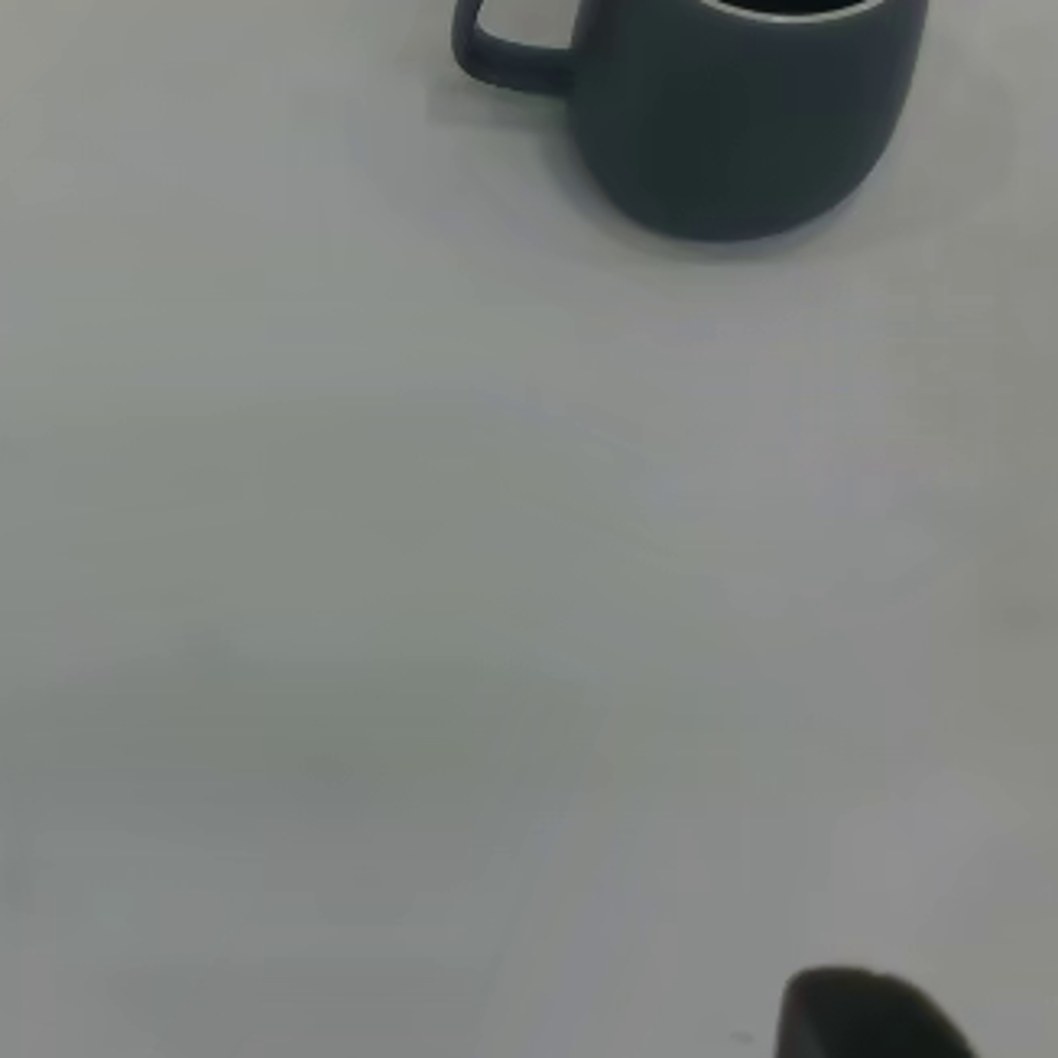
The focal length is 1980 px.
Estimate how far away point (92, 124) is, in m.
0.602
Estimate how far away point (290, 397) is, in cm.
55.8
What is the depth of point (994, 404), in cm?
55.2
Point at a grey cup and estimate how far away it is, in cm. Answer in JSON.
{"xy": [748, 53], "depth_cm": 52.5}
